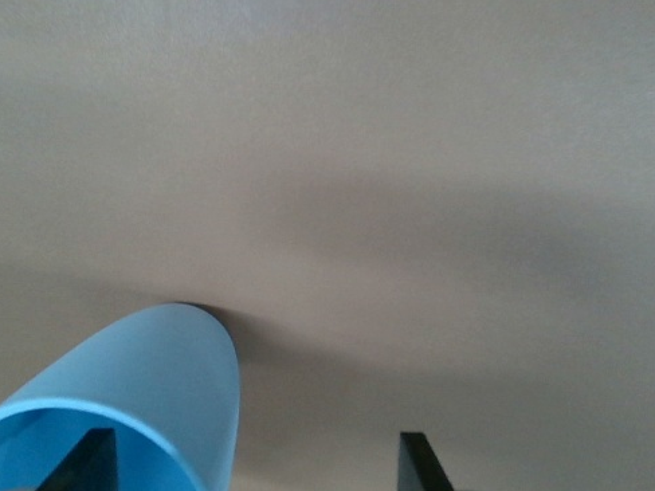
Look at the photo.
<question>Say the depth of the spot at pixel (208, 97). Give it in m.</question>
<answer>0.209 m</answer>
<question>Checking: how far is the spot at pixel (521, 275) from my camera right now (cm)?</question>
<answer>22.7 cm</answer>
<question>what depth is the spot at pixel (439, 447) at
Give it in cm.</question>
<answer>24.9 cm</answer>
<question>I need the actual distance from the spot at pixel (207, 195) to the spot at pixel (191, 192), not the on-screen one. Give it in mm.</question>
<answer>7 mm</answer>
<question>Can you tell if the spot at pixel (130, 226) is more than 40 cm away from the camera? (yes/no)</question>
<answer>No</answer>
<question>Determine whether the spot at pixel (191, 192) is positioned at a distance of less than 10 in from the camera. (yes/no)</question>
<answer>Yes</answer>
